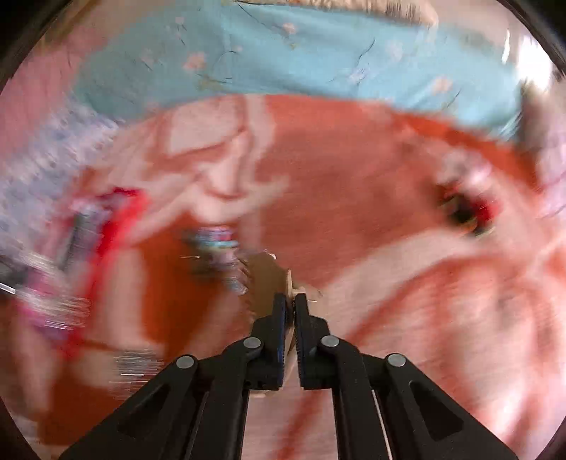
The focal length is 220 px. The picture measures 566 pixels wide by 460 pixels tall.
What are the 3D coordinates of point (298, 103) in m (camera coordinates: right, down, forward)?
(0.022, -0.277, 0.370)

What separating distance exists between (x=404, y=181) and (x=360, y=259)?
147 mm

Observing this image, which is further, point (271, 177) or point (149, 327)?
point (271, 177)

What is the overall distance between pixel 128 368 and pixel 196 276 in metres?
0.139

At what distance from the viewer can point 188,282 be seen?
9.09 inches

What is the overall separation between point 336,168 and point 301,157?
0.064m

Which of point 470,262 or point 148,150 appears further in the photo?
point 148,150

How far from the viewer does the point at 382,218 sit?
23.1cm

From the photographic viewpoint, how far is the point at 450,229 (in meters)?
0.204

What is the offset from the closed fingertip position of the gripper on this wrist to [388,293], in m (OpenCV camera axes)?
(0.089, 0.009, 0.047)

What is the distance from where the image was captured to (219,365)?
6.5cm

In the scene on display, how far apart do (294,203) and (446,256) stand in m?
0.195

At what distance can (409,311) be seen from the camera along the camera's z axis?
0.162m

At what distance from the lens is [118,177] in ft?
1.217

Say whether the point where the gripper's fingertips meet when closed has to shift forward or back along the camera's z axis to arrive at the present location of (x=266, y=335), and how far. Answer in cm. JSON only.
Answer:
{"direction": "back", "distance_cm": 4.3}

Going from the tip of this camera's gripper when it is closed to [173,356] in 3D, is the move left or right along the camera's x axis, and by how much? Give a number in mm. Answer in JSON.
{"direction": "left", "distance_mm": 113}

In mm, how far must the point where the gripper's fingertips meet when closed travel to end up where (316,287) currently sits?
69

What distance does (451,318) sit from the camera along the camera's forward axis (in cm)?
14.8

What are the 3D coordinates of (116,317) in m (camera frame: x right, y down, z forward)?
(-0.206, 0.089, 0.191)

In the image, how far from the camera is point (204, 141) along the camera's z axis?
384 mm

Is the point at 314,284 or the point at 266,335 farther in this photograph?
the point at 314,284

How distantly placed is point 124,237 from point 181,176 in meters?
0.145

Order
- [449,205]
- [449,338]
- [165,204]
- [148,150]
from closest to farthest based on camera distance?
[449,338] < [449,205] < [165,204] < [148,150]

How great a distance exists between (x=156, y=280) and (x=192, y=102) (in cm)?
44.6

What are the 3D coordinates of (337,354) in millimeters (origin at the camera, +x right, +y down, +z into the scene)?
(18, 41, 71)

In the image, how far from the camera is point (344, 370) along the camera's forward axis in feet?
0.203

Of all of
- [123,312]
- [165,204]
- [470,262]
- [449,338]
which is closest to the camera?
[449,338]
